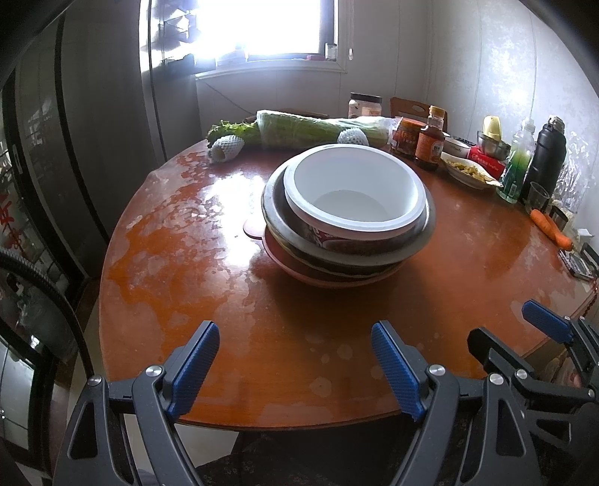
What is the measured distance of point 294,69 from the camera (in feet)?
3.310

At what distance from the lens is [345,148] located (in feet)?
0.620

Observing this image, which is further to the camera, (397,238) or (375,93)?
(375,93)

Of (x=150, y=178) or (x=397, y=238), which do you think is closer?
(x=397, y=238)

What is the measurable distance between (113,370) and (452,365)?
274 millimetres

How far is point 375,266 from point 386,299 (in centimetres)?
6.0

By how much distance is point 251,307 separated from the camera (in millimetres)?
181

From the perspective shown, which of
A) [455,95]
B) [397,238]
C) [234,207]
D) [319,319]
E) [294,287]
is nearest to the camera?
[397,238]

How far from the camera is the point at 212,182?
1.137ft

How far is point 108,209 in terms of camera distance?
81.1 centimetres

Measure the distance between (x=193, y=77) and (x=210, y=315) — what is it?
1.409m

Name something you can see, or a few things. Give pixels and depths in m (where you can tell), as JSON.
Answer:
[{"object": "round wooden table", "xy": [179, 269], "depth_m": 0.208}, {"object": "steel bowl", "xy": [419, 243], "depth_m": 0.147}, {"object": "sauce bottle", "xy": [430, 140], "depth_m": 0.381}, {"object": "white paper bowl", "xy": [353, 194], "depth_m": 0.211}, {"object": "pink plate", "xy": [299, 271], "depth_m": 0.168}, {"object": "glass", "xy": [537, 196]}]

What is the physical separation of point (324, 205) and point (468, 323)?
0.585 ft

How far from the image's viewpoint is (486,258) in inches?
9.03

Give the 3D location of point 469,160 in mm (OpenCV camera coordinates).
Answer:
(477, -280, 457)

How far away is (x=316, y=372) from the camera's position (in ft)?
0.472

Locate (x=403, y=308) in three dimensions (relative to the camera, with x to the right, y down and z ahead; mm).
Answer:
(91, 41, 181)

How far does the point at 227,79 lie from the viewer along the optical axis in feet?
3.268
